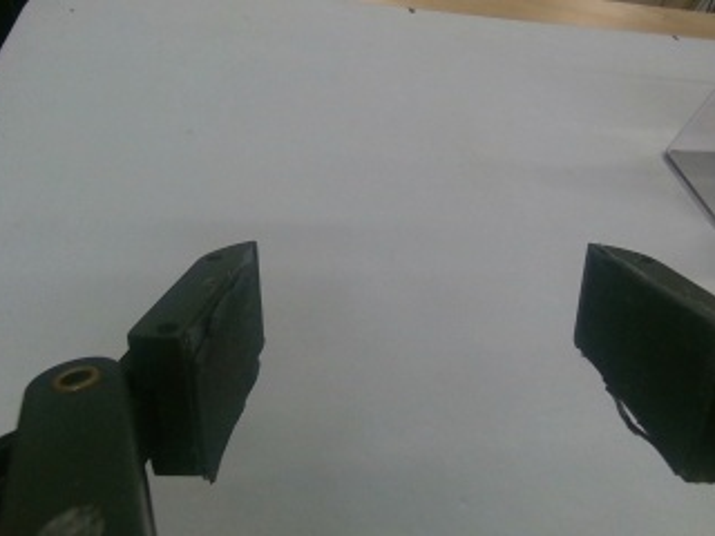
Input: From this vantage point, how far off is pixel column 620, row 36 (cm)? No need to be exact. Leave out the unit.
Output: 33
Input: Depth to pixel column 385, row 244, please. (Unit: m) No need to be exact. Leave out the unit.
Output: 0.18
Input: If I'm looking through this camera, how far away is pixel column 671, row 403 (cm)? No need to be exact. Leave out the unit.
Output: 7
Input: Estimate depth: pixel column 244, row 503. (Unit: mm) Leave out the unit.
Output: 124
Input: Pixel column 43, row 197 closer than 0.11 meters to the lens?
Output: nope
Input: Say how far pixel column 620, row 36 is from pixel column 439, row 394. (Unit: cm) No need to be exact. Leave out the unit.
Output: 31
